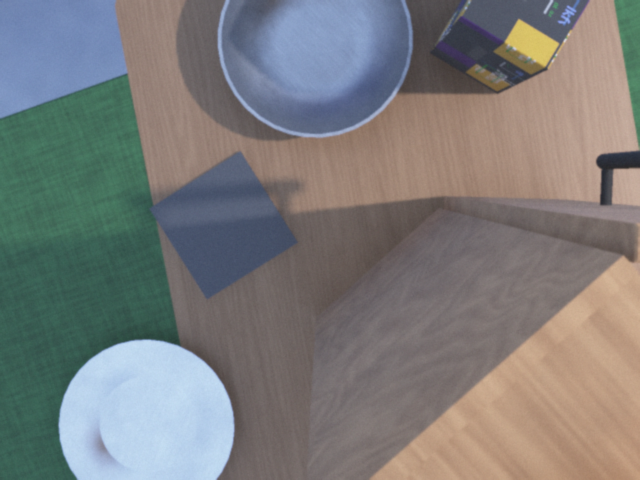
How much distance separates the camera from the tile at (223, 225)?
about 0.984 m

Which is farther out, point (40, 18) or the bowl at (315, 60)?
point (40, 18)

How far apart are point (110, 383) and the bowl at (315, 60) in real space, point to point?
about 0.353 m

In this picture, how far from the camera is point (162, 209)?
about 0.984 m

How far from the tile at (223, 225) is point (438, 85)?
about 0.236 m

distance from point (81, 460) to the plate at (146, 416)?
about 0.072 m

